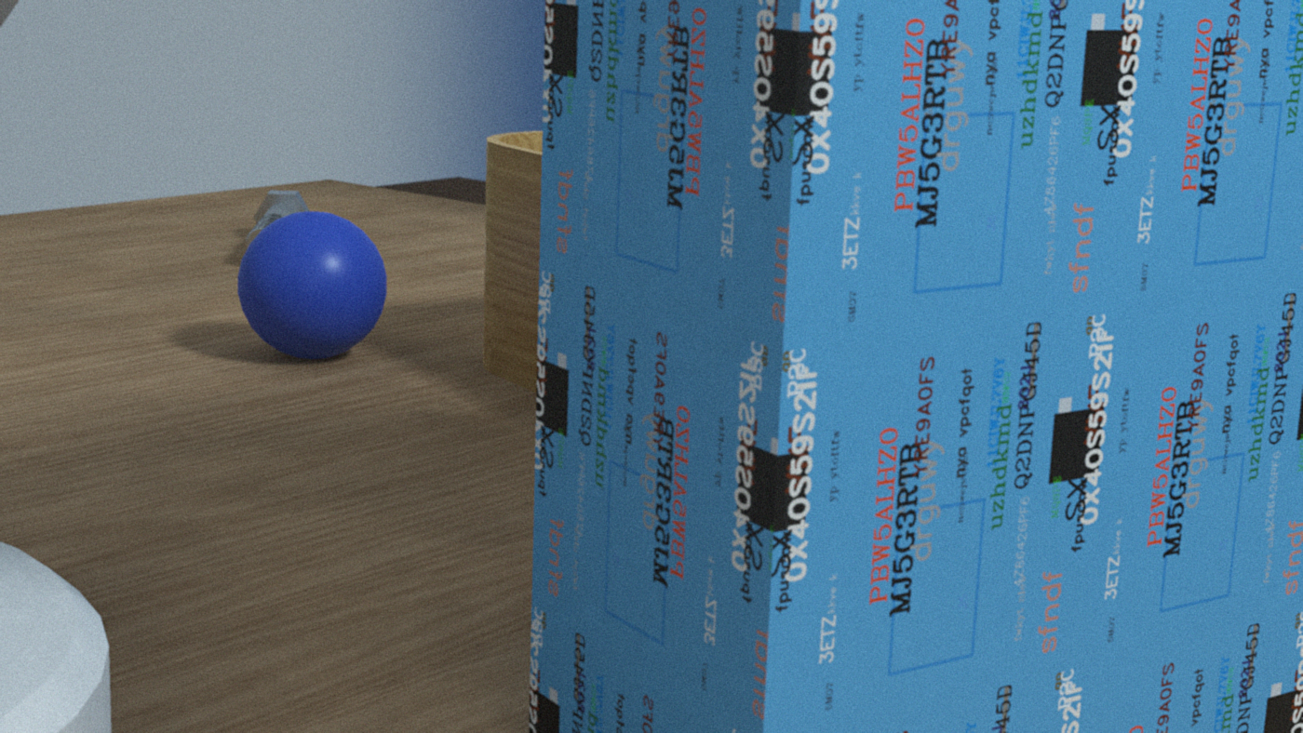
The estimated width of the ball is 4.2 cm.
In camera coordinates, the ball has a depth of 55.2 cm.
